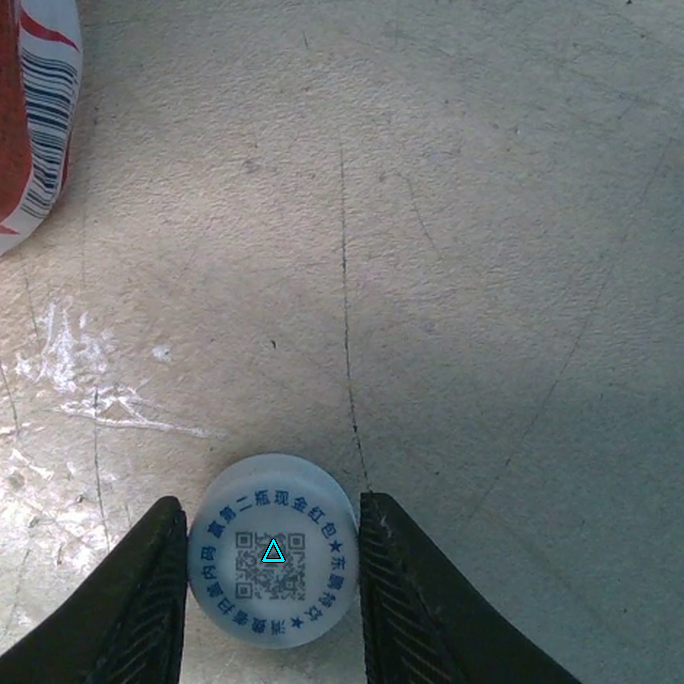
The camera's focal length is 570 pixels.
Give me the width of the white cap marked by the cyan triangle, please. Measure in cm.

2.7 cm

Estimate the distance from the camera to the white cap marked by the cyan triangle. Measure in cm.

9.1 cm

